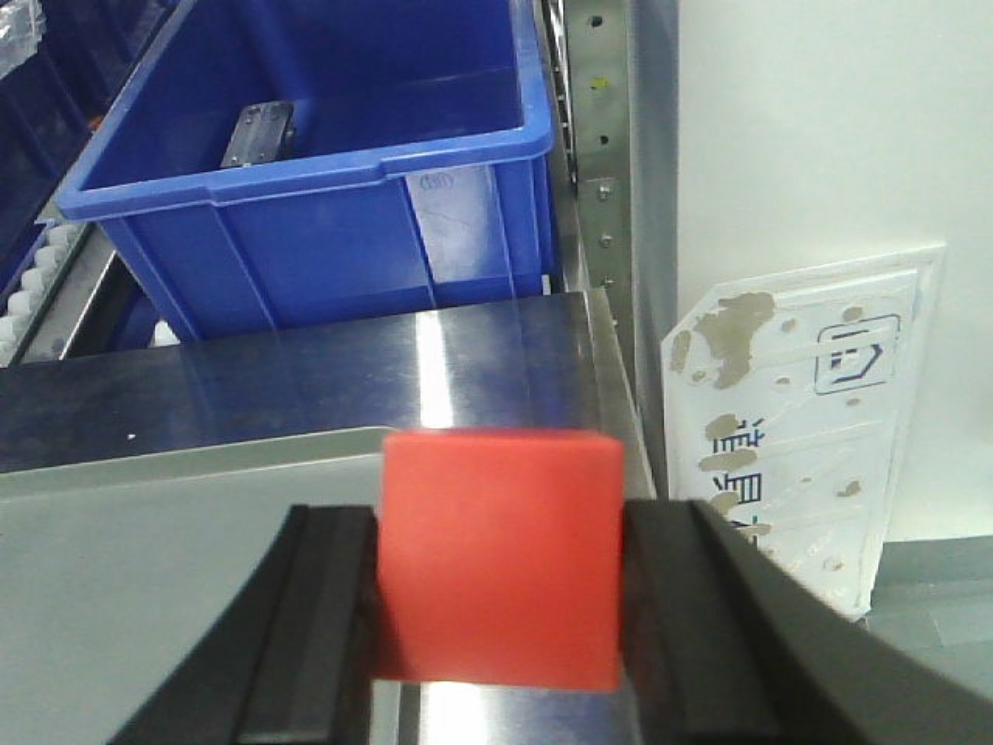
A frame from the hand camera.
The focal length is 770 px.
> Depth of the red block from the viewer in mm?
103 mm
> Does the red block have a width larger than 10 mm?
yes
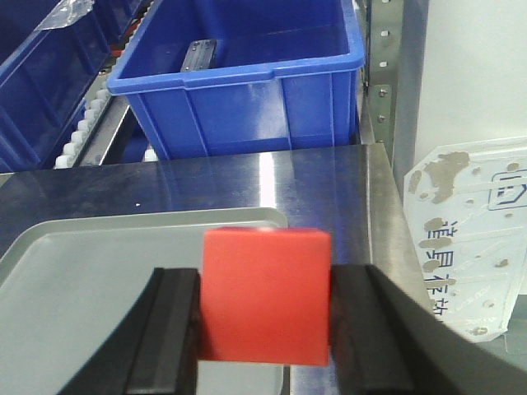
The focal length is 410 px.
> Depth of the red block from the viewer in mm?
104 mm
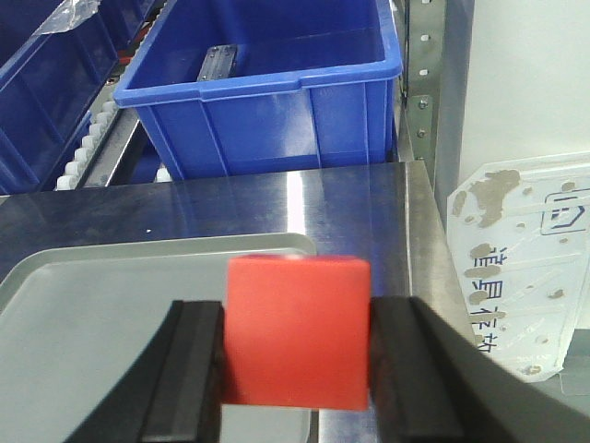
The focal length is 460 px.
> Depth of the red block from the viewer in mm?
108 mm
